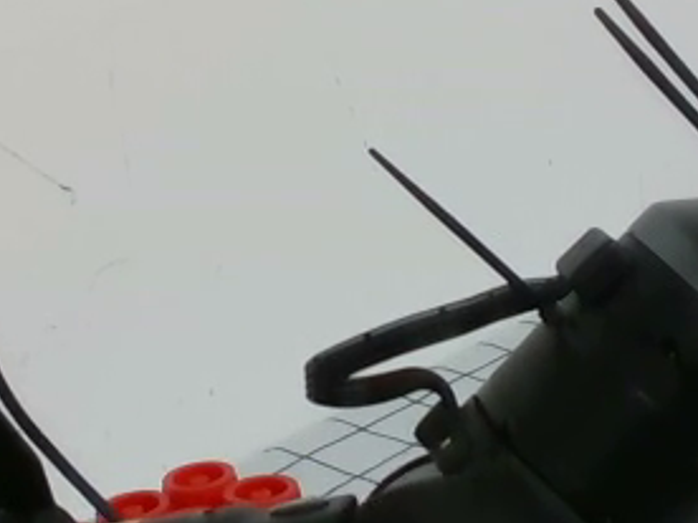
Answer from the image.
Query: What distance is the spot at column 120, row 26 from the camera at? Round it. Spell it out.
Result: Seventy-nine centimetres.
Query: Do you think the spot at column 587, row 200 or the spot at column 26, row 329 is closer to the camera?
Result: The spot at column 26, row 329.
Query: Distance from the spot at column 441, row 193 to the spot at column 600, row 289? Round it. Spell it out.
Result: Sixty-three centimetres.
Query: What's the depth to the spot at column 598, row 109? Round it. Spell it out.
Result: One hundred eleven centimetres.
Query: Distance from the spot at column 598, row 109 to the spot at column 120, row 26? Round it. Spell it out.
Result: Forty-three centimetres.
